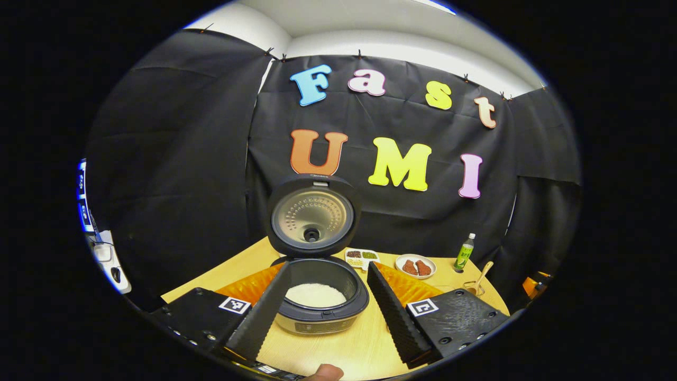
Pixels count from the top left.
Estimate depth: the rice cooker at (317, 264). In inches, please. Leave out the unit.
15.4
Measure how far point (303, 191) and the rice cooker at (317, 264) are from each other. In inches, please. Leave out the unit.
8.8
Which one's nearer, point (465, 218) or point (359, 202)?
point (359, 202)
What's the camera depth reading for point (303, 191)? In inches, please. Leave out the unit.
12.9
